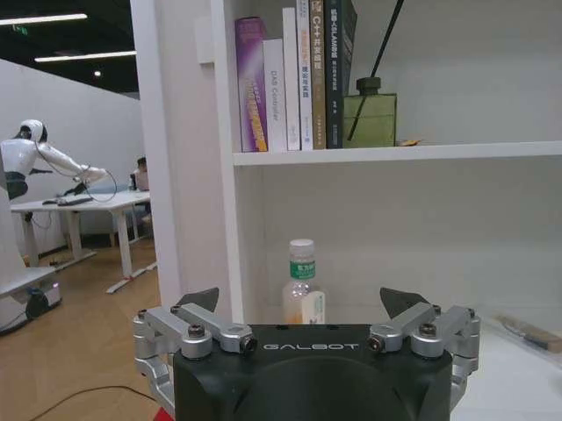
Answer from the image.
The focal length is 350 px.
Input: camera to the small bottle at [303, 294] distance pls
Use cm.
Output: 54.1 cm
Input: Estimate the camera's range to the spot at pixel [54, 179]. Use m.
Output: 4.003 m
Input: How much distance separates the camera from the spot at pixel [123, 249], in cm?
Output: 308.3 cm
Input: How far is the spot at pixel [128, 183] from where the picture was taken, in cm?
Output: 524.5 cm
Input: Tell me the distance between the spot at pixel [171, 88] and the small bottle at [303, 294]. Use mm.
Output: 525 mm
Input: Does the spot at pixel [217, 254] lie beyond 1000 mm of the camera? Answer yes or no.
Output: no
